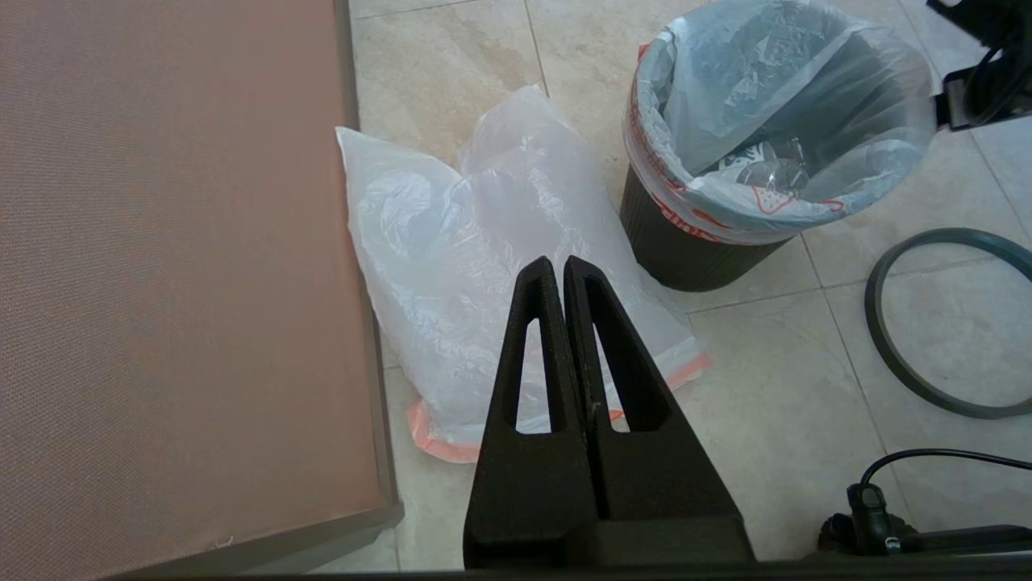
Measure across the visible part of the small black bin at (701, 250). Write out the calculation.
Real size ≈ 16.9 cm
Edge pixels: (619, 211), (746, 272)
Size in pixels = √((746 − 619)² + (272 − 211)²) = 141 px
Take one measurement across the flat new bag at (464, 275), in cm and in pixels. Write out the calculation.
Real size ≈ 30.1 cm
Edge pixels: (372, 305), (620, 227)
Size in pixels = √((620 − 372)² + (305 − 227)²) = 260 px
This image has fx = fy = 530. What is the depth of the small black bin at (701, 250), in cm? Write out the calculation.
Depth = focal length × real size ÷ size in pixels = 530 × 16.9 ÷ 141 = 63.5 cm
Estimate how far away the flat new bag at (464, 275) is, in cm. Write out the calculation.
Depth = focal length × real size ÷ size in pixels = 530 × 30.1 ÷ 260 = 61.4 cm
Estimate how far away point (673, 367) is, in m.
0.617
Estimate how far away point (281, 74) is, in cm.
52.5
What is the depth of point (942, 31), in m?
0.833
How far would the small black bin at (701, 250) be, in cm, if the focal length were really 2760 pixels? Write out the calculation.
Depth = focal length × real size ÷ size in pixels = 2760 × 16.9 ÷ 141 = 330.8 cm
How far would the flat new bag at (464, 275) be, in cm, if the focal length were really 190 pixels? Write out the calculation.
Depth = focal length × real size ÷ size in pixels = 190 × 30.1 ÷ 260 = 22.0 cm
